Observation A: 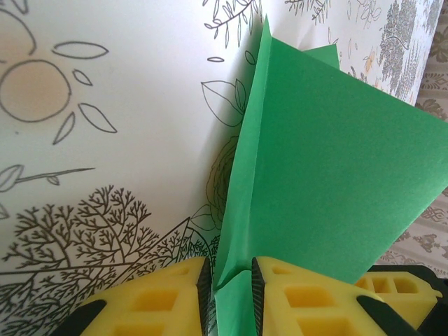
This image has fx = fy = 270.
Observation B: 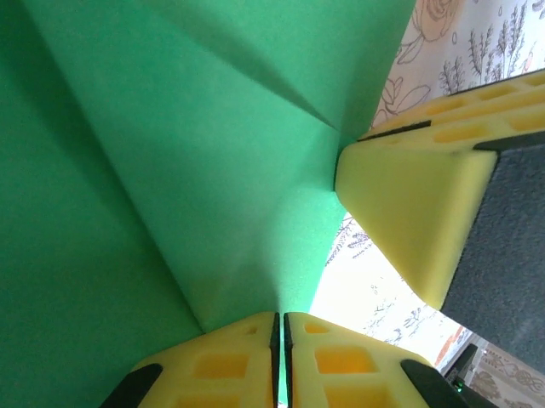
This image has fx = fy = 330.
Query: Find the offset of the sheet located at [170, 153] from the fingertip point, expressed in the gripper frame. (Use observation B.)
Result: 1.9 cm left; 5.6 cm up; 1.8 cm back
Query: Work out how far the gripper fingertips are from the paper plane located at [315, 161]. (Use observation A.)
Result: 5.2 cm
